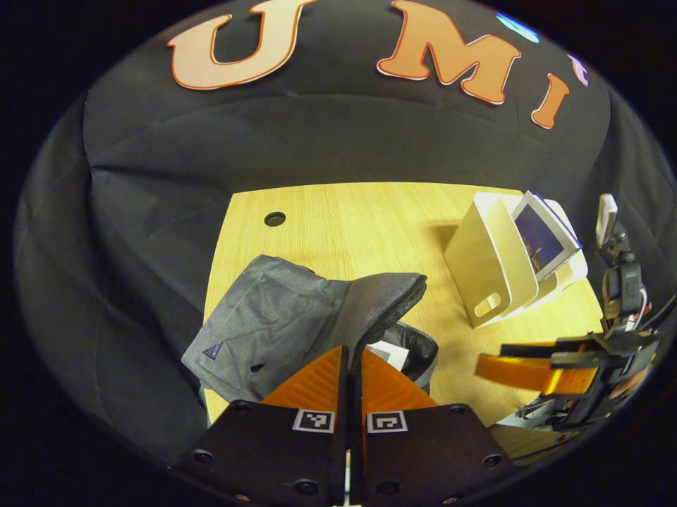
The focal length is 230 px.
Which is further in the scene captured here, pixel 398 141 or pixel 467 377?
pixel 398 141

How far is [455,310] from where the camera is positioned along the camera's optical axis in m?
0.42

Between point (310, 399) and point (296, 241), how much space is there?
46.8 centimetres

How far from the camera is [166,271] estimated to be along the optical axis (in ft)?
2.12

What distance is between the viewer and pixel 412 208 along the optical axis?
2.026 ft

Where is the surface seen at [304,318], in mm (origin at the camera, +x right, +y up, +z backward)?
(-60, -128, -372)

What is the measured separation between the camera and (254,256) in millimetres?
496

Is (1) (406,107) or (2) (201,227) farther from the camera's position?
(2) (201,227)

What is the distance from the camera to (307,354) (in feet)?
1.10

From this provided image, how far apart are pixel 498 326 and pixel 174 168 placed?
0.95 metres

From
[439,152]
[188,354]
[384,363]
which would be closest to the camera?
[384,363]

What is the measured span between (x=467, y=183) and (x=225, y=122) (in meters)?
0.82

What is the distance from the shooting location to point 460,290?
1.460 feet

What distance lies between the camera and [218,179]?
56.1cm

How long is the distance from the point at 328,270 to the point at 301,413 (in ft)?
1.36

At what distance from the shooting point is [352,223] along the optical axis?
0.57 meters

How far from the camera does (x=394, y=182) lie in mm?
684

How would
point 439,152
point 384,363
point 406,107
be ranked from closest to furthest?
point 384,363
point 406,107
point 439,152

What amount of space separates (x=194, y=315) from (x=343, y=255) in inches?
25.95

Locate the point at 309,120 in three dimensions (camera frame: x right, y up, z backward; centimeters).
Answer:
(-7.3, 36.2, -45.2)

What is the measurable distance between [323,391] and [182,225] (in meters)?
0.77

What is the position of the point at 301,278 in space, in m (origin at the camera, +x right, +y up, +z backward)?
(-0.070, -0.054, -0.421)
